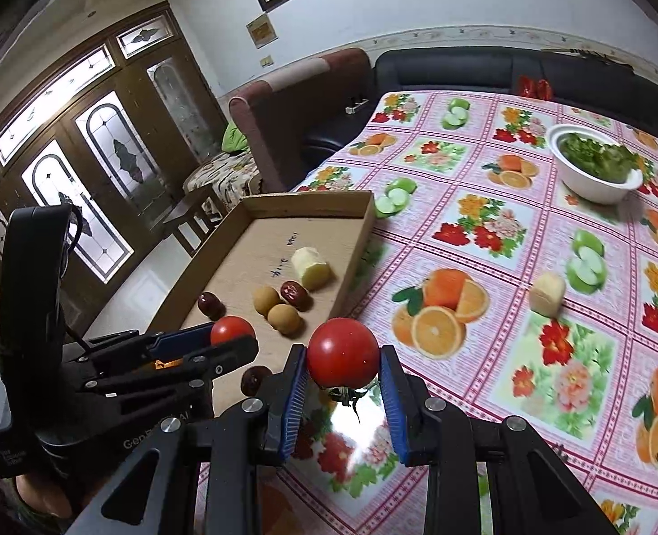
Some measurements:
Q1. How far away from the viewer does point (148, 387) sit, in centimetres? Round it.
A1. 10 cm

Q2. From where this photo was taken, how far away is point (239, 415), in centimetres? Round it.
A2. 7 cm

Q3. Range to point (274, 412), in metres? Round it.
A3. 0.07 m

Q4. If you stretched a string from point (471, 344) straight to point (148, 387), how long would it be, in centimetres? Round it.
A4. 21 cm

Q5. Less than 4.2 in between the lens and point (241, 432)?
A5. yes

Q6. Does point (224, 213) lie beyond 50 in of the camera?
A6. yes

